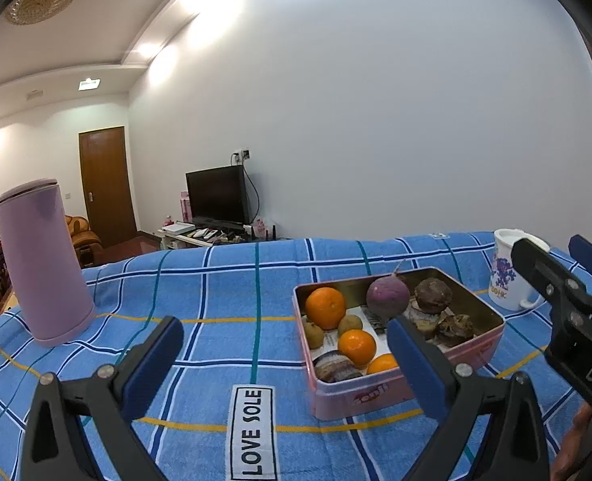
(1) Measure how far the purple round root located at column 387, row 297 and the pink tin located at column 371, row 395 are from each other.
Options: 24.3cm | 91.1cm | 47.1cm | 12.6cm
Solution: 12.6cm
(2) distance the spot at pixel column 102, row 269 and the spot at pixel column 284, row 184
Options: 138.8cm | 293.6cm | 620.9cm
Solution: 138.8cm
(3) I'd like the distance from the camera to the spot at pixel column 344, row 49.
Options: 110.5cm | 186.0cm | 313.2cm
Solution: 110.5cm
